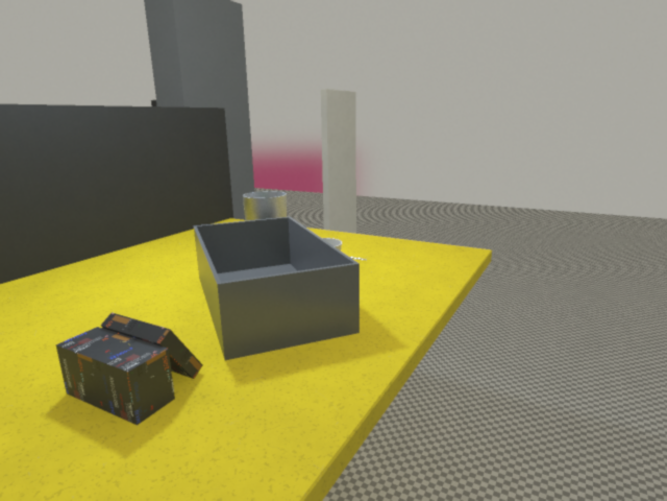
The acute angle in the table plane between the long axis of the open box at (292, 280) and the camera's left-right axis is 68 deg.
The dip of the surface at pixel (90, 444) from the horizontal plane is 0 deg.
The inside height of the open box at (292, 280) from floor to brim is 3.9 inches.
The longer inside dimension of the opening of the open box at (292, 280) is 12.9 inches.
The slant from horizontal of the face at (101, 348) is 0 deg.
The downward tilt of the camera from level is 17 deg.
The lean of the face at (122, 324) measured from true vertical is 59 deg.
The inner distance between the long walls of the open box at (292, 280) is 7.1 inches.
